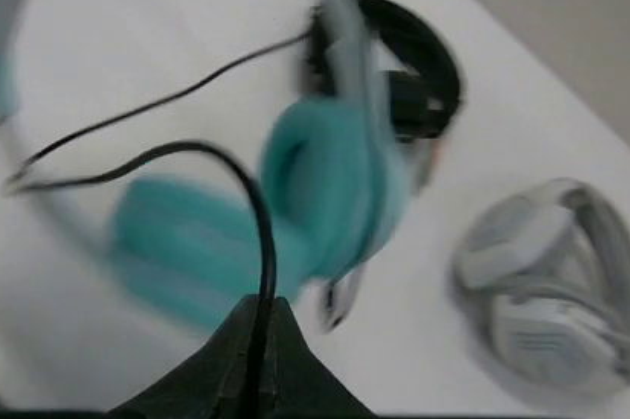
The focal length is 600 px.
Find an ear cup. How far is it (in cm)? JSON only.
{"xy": [315, 168], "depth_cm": 27.0}
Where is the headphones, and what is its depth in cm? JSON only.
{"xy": [566, 335], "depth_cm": 44.2}
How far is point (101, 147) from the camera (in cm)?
44.4
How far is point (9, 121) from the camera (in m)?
0.422
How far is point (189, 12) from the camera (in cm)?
54.0
